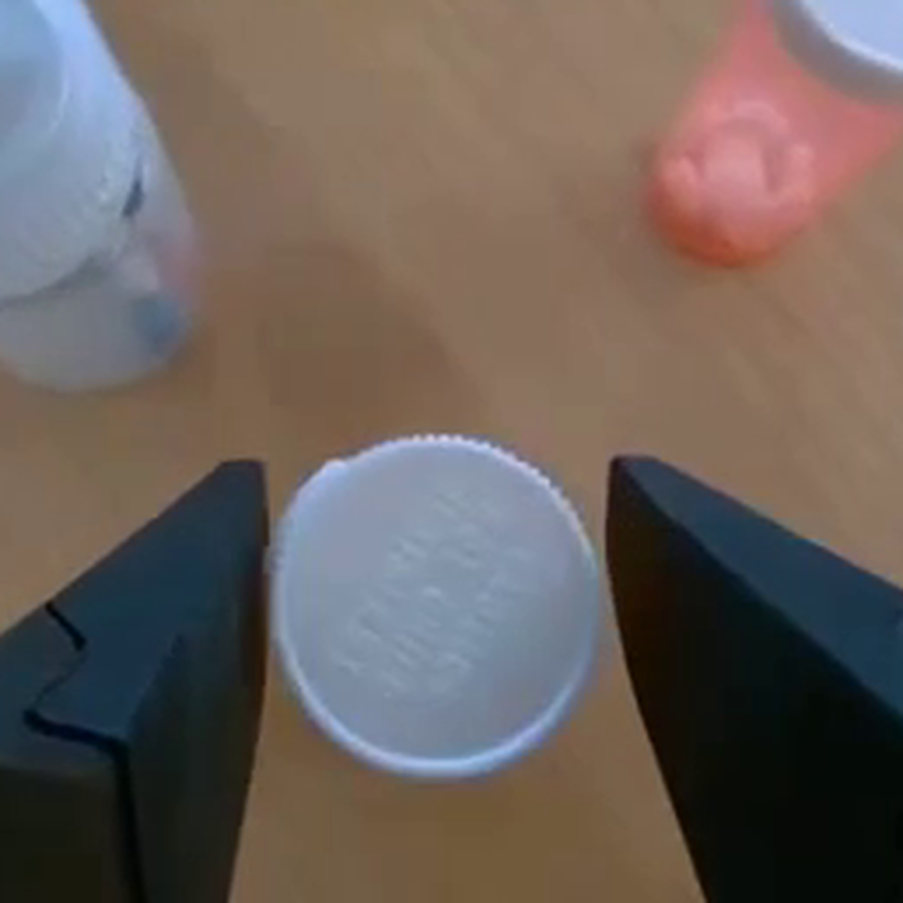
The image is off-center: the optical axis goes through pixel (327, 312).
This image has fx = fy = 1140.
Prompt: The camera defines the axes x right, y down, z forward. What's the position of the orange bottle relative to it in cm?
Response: (0.6, 2.3, 8.8)

